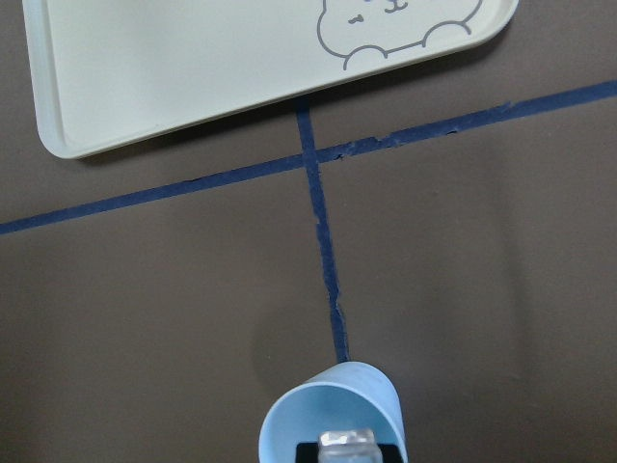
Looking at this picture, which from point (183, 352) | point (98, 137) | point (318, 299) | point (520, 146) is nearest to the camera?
point (520, 146)

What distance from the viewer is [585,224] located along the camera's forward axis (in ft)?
0.881

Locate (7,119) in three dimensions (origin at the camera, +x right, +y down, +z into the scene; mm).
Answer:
(-272, -100, 399)

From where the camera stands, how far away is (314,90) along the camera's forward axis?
12.23 inches

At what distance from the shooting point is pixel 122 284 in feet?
1.183

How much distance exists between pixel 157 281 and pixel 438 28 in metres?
0.274

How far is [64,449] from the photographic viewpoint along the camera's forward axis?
0.373 metres

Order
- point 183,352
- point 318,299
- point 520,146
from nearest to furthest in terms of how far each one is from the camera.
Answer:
1. point 520,146
2. point 318,299
3. point 183,352

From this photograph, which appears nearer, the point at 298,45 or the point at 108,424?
the point at 298,45

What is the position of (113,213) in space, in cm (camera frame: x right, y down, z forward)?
(-16.1, -1.3, 36.4)

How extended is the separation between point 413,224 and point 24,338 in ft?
1.132

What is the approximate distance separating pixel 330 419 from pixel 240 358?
8.1 cm

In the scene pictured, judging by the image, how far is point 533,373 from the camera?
10.81 inches

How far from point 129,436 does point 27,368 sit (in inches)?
4.53

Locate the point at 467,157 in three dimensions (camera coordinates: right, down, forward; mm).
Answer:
(102, -47, 288)

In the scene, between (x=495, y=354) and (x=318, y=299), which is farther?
(x=318, y=299)

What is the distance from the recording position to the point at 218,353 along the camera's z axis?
33.5 cm

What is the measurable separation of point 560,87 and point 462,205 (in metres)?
0.093

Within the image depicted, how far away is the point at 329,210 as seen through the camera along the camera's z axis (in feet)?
1.028

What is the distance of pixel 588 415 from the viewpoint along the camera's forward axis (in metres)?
0.265

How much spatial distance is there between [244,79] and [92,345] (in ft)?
0.814

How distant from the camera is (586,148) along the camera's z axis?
26.9cm

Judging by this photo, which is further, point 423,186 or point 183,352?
point 183,352
